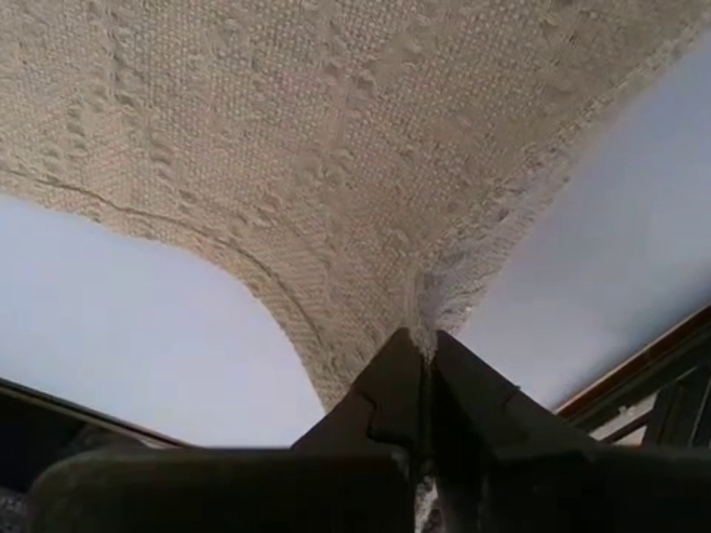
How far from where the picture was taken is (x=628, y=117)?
0.398 ft

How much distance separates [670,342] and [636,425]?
3.7cm

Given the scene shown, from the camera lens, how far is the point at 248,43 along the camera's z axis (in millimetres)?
128

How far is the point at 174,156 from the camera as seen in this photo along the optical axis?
0.157m

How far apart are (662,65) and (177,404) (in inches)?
10.13

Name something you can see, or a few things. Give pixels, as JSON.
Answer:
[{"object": "towel", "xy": [434, 302]}]

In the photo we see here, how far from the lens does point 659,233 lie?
0.457ft

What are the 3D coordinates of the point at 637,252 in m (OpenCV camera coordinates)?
(0.087, -0.004, 0.145)

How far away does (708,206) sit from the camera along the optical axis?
0.430 ft

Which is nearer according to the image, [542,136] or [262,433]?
[542,136]

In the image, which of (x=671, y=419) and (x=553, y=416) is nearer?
(x=553, y=416)

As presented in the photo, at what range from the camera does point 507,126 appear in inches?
5.02

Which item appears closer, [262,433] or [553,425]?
[553,425]

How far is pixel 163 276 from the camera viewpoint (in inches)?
7.92

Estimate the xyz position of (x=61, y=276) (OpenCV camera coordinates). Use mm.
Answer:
(-130, 4, 215)

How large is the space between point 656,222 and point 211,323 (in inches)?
6.90

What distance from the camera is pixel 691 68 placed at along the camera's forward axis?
0.112m

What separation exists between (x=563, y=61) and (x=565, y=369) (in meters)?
0.116
